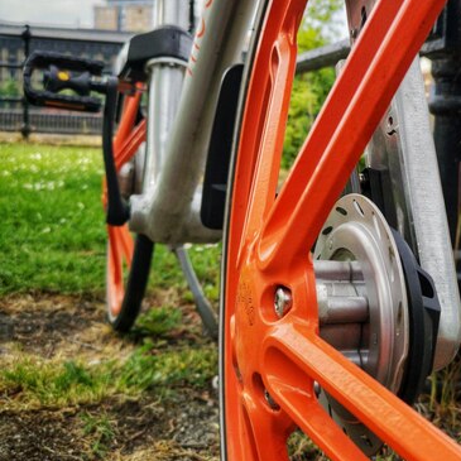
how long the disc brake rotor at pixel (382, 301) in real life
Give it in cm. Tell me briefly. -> The longest visible dimension of the disc brake rotor at pixel (382, 301) is 15.3 centimeters.
